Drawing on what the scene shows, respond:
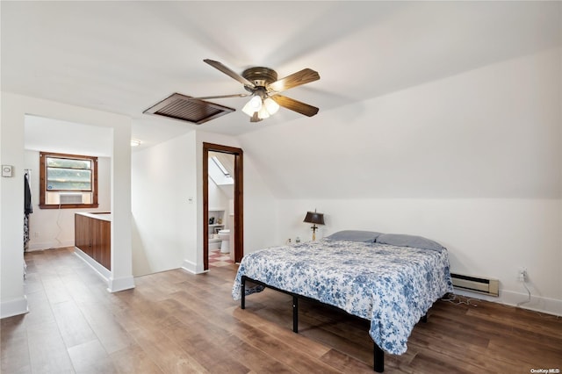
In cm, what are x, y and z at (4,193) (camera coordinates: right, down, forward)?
(-301, 7, 295)

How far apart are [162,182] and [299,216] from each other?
2.88 metres

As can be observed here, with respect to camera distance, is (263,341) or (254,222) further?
(254,222)

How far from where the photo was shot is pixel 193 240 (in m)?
4.54

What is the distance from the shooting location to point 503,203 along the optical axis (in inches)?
128

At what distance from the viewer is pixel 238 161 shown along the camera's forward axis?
17.2 ft

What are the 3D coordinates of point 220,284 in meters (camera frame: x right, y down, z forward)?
(-0.88, 1.42, 3.95)

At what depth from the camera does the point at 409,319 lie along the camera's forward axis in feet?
7.02

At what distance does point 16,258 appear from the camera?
118 inches

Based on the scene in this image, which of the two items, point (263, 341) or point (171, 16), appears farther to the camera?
point (263, 341)

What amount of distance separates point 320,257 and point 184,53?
2.37 metres

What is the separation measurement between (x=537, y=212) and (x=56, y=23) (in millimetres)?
4781

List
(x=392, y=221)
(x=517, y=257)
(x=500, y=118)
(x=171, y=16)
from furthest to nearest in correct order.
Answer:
(x=392, y=221) → (x=517, y=257) → (x=500, y=118) → (x=171, y=16)

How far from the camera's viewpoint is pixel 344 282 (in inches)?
90.0

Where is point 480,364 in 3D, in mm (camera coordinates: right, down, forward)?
(1515, 1349, 2049)

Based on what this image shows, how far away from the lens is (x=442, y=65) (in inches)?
94.0

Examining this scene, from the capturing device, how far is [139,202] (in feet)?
21.1

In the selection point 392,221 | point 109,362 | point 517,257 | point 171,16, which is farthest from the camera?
point 392,221

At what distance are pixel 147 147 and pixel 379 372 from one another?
5.82 m

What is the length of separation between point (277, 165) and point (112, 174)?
260 cm

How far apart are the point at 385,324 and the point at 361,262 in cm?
84

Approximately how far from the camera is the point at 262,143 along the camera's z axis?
15.7 ft

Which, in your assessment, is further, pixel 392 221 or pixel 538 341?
pixel 392 221
